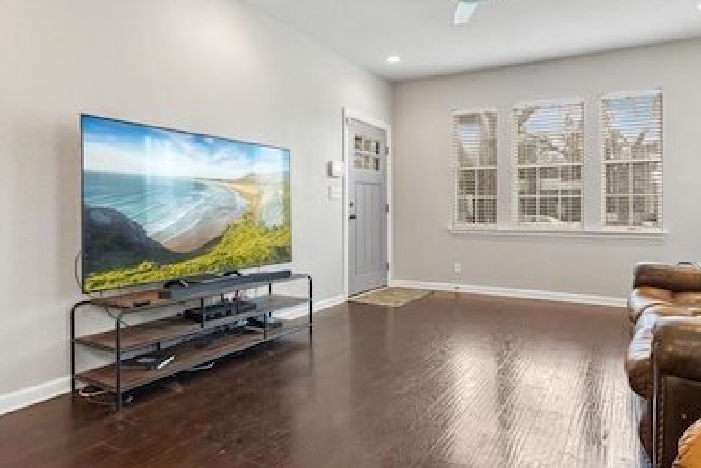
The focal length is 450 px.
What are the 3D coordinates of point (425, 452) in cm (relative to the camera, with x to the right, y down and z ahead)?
(34, 95, 197)

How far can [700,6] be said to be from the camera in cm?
366

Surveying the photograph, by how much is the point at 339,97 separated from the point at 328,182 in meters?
0.99

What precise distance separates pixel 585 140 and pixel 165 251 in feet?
14.8

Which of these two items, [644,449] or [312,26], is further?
[312,26]

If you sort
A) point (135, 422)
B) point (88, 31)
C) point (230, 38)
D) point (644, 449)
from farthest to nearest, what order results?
point (230, 38) → point (88, 31) → point (135, 422) → point (644, 449)

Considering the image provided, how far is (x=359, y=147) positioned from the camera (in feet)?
18.1

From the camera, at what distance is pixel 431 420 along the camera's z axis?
7.44ft

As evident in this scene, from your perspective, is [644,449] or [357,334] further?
[357,334]

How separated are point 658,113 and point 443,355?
3.67 meters

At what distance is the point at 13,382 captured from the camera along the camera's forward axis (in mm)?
2539

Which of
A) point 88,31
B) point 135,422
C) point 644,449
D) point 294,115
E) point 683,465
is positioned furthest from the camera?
point 294,115

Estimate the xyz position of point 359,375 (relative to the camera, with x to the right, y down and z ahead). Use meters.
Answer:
(0.07, 0.91, 2.91)

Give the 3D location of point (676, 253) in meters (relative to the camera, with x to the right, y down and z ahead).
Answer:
(3.49, 0.21, 4.60)

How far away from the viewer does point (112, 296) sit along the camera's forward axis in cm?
286

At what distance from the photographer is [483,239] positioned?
5653mm

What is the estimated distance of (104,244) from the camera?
263 cm

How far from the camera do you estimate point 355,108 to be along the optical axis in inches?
212

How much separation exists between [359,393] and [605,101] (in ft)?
14.2

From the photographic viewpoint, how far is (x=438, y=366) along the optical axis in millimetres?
3037

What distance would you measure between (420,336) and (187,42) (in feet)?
9.59

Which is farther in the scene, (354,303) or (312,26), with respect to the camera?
(354,303)

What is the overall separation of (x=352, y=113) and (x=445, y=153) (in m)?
1.40
